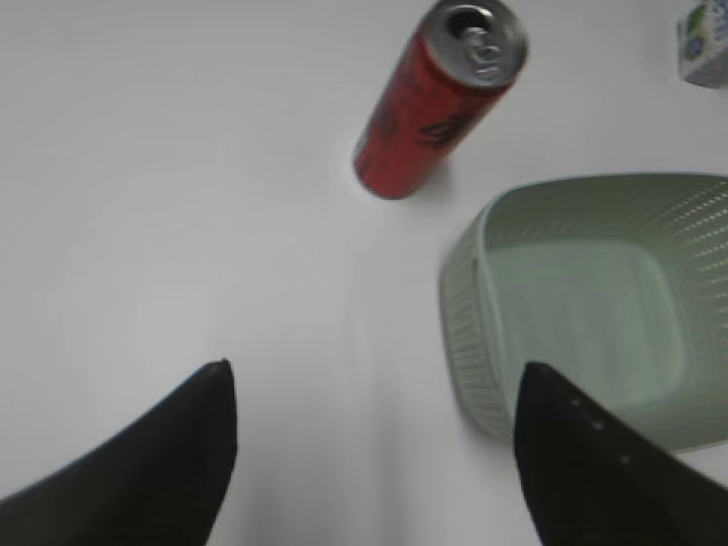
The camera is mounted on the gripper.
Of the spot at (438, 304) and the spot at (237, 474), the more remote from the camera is the spot at (438, 304).
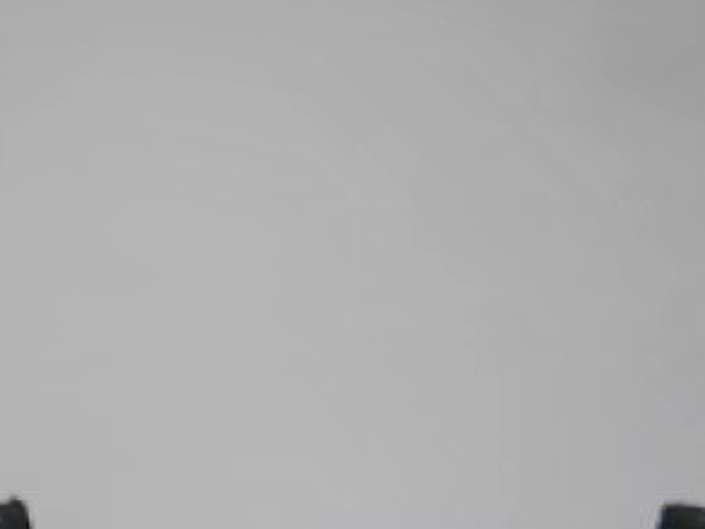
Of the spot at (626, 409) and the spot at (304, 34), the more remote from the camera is the spot at (304, 34).
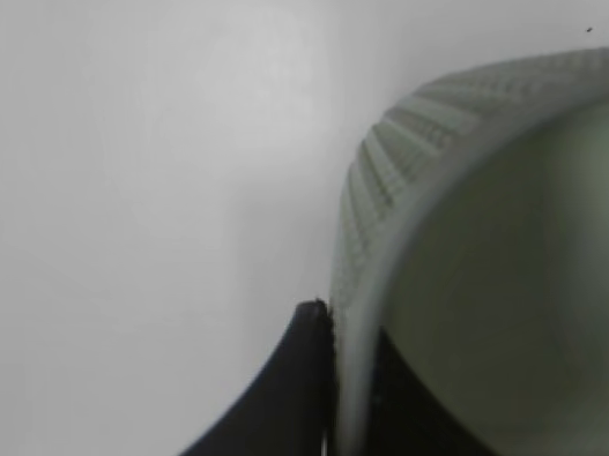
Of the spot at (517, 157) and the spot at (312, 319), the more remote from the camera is the spot at (517, 157).
